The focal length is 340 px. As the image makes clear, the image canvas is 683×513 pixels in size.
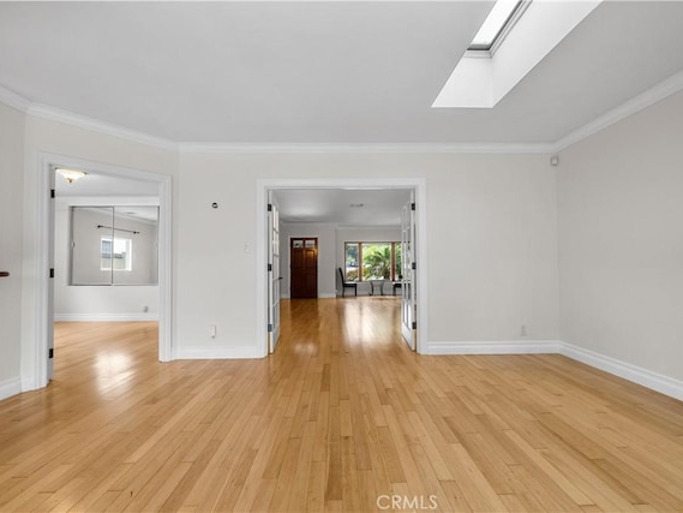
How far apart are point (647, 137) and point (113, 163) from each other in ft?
16.1

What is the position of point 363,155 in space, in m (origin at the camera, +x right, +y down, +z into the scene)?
(0.26, -1.19, 4.00)

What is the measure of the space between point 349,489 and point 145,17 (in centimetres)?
272

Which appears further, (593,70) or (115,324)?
(115,324)

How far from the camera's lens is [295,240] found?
1139 centimetres

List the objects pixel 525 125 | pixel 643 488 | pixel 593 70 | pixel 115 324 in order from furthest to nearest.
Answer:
1. pixel 115 324
2. pixel 525 125
3. pixel 593 70
4. pixel 643 488

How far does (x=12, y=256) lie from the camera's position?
2865mm

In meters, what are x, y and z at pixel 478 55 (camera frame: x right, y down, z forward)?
(1.20, -1.76, 2.96)

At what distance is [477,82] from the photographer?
2983mm

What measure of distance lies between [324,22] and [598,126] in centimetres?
294

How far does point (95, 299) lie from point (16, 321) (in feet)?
14.3

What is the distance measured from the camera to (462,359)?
12.2ft

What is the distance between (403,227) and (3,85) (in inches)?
168

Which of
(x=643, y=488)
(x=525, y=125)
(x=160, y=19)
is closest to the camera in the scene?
(x=643, y=488)

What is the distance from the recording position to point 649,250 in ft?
9.22

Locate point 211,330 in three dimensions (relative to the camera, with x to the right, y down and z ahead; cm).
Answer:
(-146, 84, 390)

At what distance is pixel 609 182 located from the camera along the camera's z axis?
10.5ft

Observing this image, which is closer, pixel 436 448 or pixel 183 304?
pixel 436 448

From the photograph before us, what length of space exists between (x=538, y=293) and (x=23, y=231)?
16.9 ft

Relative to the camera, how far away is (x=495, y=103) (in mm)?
2951

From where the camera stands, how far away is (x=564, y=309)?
12.6 ft

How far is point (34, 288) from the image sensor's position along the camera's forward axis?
9.81 feet

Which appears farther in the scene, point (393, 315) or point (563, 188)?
point (393, 315)
